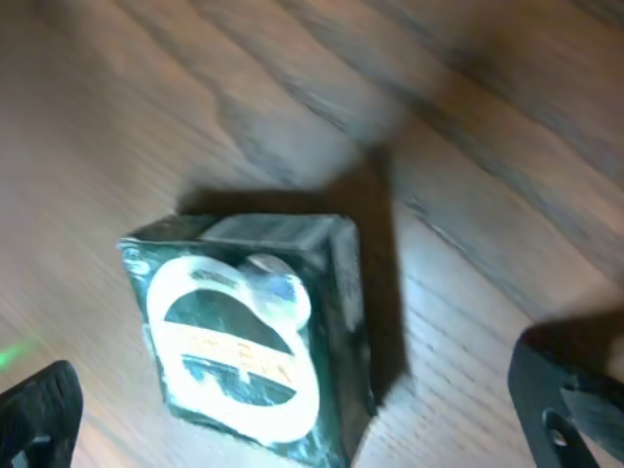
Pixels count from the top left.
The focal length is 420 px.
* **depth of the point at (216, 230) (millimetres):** 106
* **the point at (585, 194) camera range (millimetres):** 80
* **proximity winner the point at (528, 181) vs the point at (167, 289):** point at (528, 181)
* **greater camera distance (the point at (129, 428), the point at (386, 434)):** point at (129, 428)
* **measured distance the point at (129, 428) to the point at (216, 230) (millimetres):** 162
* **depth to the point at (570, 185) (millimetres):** 81
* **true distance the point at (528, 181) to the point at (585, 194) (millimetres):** 10
